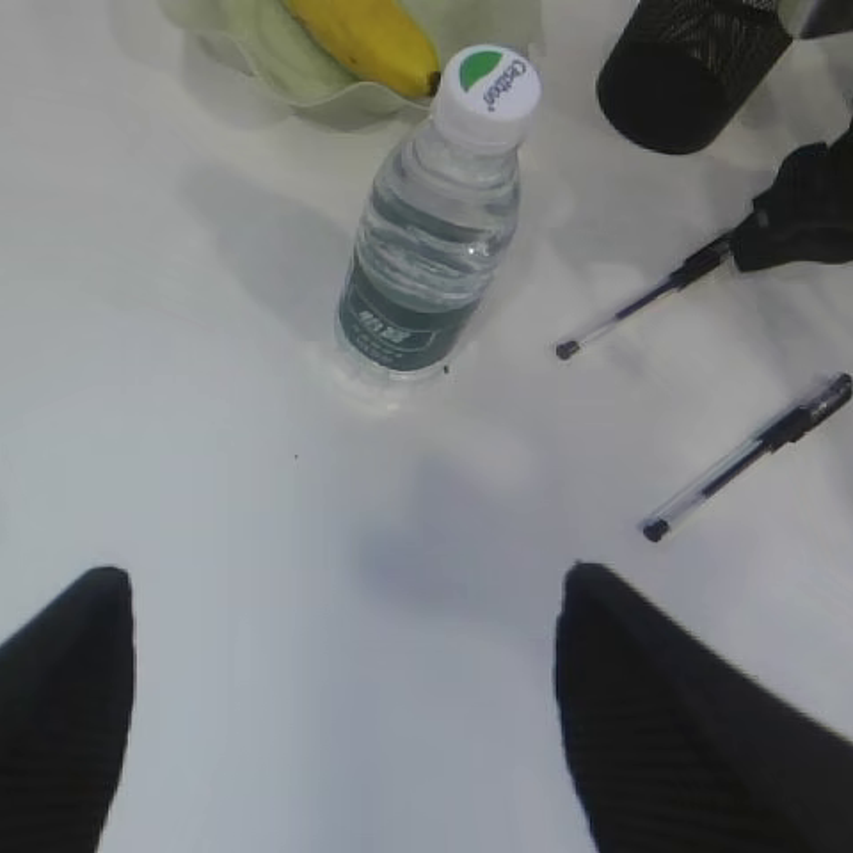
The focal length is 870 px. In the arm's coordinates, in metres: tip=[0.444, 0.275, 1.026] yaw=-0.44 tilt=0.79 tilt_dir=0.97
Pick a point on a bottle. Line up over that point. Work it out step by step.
Bottle: at (439, 221)
Where the gripper would land: (234, 723)
Offset right in the picture ≈ 0.058 m
Offset up in the picture ≈ 0.164 m
Picture right, in the arm's axes = (cos(yaw), sin(yaw)) = (cos(-0.44), sin(-0.44)) = (0.905, -0.426)
Picture up, in the arm's axes = (-sin(yaw), cos(yaw)) = (0.426, 0.905)
Move = offset right × picture right + offset up × picture up = 0.058 × (0.905, -0.426) + 0.164 × (0.426, 0.905) = (0.122, 0.124) m
New position = tip + move = (0.444, 0.275) + (0.122, 0.124) = (0.566, 0.399) m
Distance to move = √(0.122² + 0.124²) = 0.174 m
Already lined up (within 0.02 m)? 0.174 ≥ 0.02, so no
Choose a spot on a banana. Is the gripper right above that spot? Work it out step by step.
Banana: at (372, 36)
Where the gripper would land: (234, 723)
Offset right in the picture ≈ 0.050 m
Offset up in the picture ≈ 0.328 m
Picture right, in the arm's axes = (cos(yaw), sin(yaw)) = (cos(-0.44), sin(-0.44)) = (0.905, -0.426)
Picture up, in the arm's axes = (-sin(yaw), cos(yaw)) = (0.426, 0.905)
Move = offset right × picture right + offset up × picture up = 0.050 × (0.905, -0.426) + 0.328 × (0.426, 0.905) = (0.185, 0.276) m
New position = tip + move = (0.444, 0.275) + (0.185, 0.276) = (0.629, 0.551) m
Distance to move = √(0.185² + 0.276²) = 0.332 m
Lined up (within 0.02 m)? 0.332 ≥ 0.02, so no
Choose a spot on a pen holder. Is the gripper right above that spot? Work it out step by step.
Pen holder: at (688, 61)
Where the gripper would land: (234, 723)
Offset right in the picture ≈ 0.215 m
Offset up in the picture ≈ 0.323 m
Picture right, in the arm's axes = (cos(yaw), sin(yaw)) = (cos(-0.44), sin(-0.44)) = (0.905, -0.426)
Picture up, in the arm's axes = (-sin(yaw), cos(yaw)) = (0.426, 0.905)
Move = offset right × picture right + offset up × picture up = 0.215 × (0.905, -0.426) + 0.323 × (0.426, 0.905) = (0.332, 0.201) m
New position = tip + move = (0.444, 0.275) + (0.332, 0.201) = (0.776, 0.476) m
Distance to move = √(0.332² + 0.201²) = 0.388 m
Lined up (within 0.02 m)? 0.388 ≥ 0.02, so no
